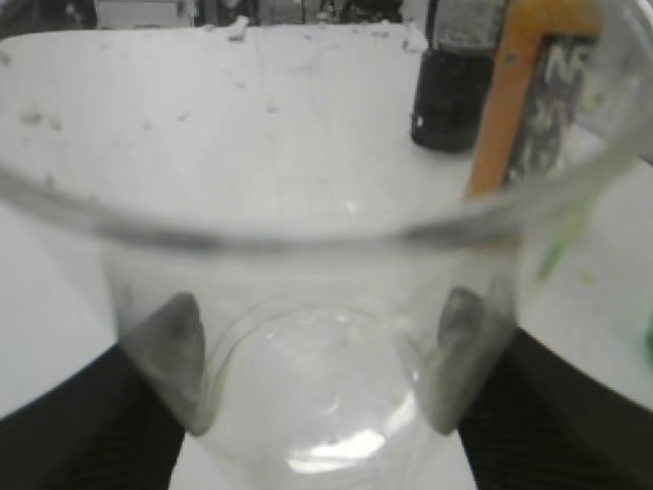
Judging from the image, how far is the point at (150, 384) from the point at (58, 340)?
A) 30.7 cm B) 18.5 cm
B
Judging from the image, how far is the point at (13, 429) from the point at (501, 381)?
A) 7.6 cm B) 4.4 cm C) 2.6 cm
A
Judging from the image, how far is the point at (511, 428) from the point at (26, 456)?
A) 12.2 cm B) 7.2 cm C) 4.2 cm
B
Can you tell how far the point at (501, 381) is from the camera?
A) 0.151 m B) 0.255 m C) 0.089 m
C
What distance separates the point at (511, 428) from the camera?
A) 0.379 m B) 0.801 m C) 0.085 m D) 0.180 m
C
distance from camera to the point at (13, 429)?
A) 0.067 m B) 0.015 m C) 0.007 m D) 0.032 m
A
